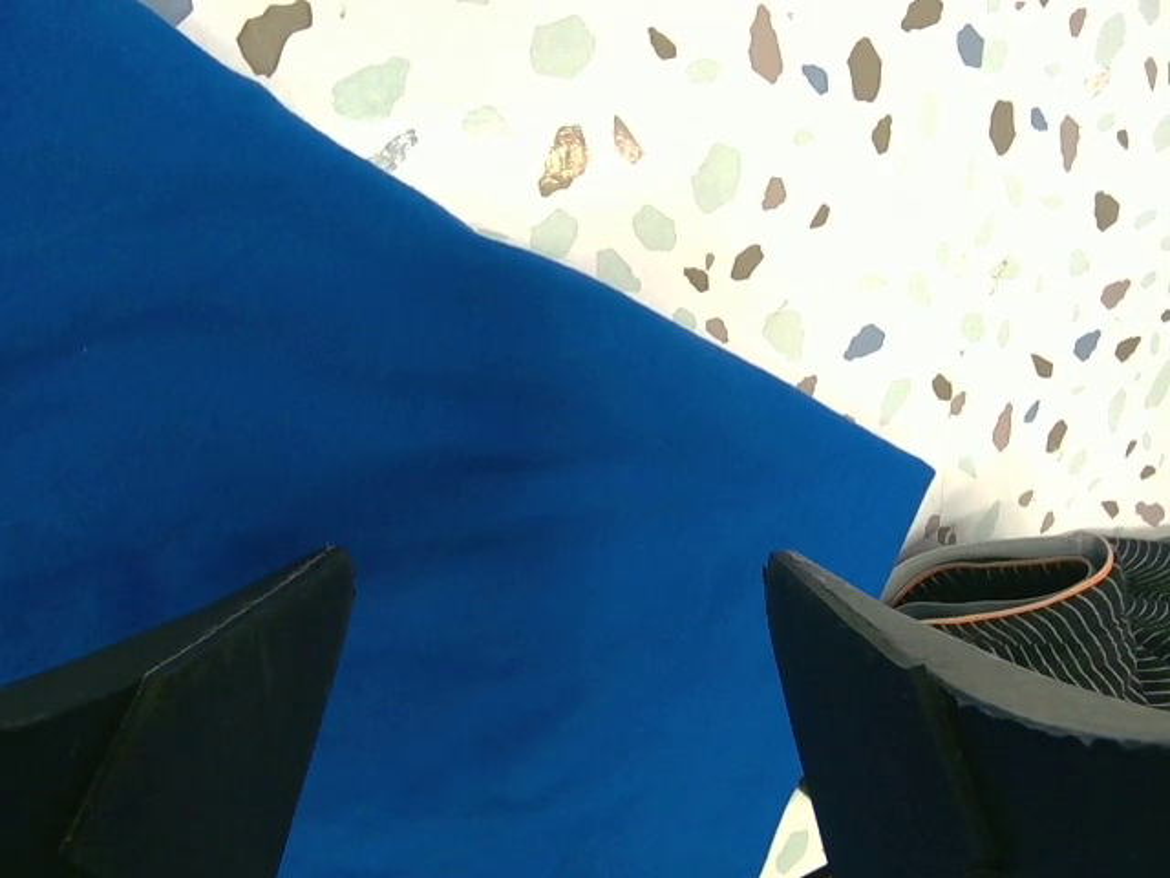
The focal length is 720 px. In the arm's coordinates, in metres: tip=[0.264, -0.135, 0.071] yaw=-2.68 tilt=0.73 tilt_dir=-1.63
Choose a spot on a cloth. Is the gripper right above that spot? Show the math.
Cloth: at (265, 357)
Where the gripper would land: (489, 500)
Error right in the image ≈ -0.052 m
Error up in the image ≈ 0.040 m
Image right, in the arm's axes = (cos(yaw), sin(yaw)) = (cos(-2.68), sin(-2.68)) = (-0.895, -0.445)
Image up, in the arm's axes = (-sin(yaw), cos(yaw)) = (0.445, -0.895)
Move = error right × image right + error up × image up = -0.052 × (-0.895, -0.445) + 0.040 × (0.445, -0.895) = (0.064, -0.013) m
New position = tip + move = (0.264, -0.135) + (0.064, -0.013) = (0.328, -0.148) m
Length of the move = √(0.064² + (-0.013)²) = 0.065 m
Lined up (within 0.02 m)? 0.065 ≥ 0.02, so no
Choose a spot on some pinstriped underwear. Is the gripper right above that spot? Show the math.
Pinstriped underwear: at (1070, 608)
Where the gripper would land: (489, 500)
Error right in the image ≈ 0.226 m
Error up in the image ≈ -0.066 m
Image right, in the arm's axes = (cos(yaw), sin(yaw)) = (cos(-2.68), sin(-2.68)) = (-0.895, -0.445)
Image up, in the arm's axes = (-sin(yaw), cos(yaw)) = (0.445, -0.895)
Move = error right × image right + error up × image up = 0.226 × (-0.895, -0.445) + (-0.066) × (0.445, -0.895) = (-0.232, -0.042) m
New position = tip + move = (0.264, -0.135) + (-0.232, -0.042) = (0.032, -0.177) m
Length of the move = √((-0.232)² + (-0.042)²) = 0.236 m
Lined up (within 0.02 m)? 0.236 ≥ 0.02, so no
